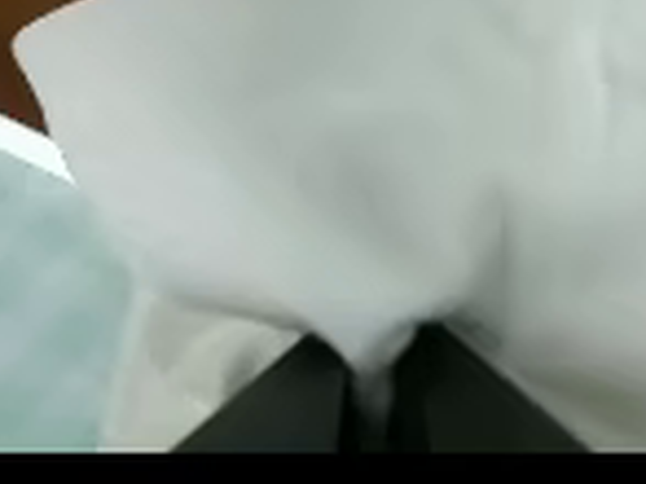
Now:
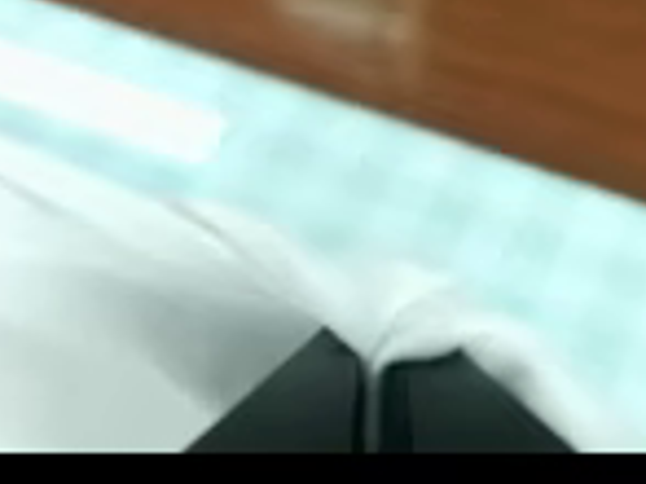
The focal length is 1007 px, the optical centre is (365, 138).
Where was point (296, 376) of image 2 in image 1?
on the gripper
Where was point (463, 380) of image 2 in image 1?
on the gripper
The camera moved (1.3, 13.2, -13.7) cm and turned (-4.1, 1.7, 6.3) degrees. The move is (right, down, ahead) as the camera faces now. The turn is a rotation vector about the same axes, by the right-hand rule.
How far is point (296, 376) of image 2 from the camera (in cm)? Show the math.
Match in image 1: it moves with the camera, so can't triangulate
Depth ≈ 15.5 cm
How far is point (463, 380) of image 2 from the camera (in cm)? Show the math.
Match in image 1: it moves with the camera, so can't triangulate
Depth ≈ 15.8 cm
